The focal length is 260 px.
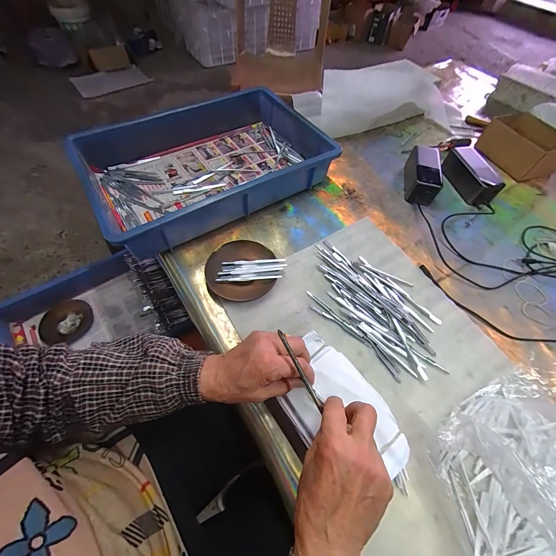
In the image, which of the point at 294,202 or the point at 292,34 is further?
the point at 292,34

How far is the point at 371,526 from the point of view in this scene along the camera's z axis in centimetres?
20.3

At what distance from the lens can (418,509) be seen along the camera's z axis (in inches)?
11.11

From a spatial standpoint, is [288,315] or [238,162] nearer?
[288,315]

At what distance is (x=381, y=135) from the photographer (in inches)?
27.08

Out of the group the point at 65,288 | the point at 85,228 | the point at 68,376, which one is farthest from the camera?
the point at 85,228

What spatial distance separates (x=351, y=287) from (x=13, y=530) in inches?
16.12

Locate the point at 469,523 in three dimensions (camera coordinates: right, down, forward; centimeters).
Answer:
(20.6, 26.5, 27.9)

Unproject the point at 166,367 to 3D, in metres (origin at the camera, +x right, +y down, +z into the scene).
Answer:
(-0.116, 0.093, 0.269)

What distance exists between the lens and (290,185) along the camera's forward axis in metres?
0.50

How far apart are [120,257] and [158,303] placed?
19.4 centimetres

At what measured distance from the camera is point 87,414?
0.27 meters

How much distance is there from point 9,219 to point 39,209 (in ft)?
0.49

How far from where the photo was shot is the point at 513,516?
282 mm

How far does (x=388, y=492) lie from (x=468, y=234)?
18.95 inches

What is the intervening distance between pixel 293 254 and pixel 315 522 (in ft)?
1.13

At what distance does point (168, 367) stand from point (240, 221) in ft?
0.98

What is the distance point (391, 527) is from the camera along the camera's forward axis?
276 millimetres

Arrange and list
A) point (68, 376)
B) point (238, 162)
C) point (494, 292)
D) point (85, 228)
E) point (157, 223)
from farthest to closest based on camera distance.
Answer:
point (85, 228) → point (238, 162) → point (494, 292) → point (157, 223) → point (68, 376)

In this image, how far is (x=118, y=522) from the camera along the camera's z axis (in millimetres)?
244

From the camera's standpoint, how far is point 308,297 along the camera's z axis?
1.348 feet

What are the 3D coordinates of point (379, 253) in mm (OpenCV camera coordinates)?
(180, -43, 461)
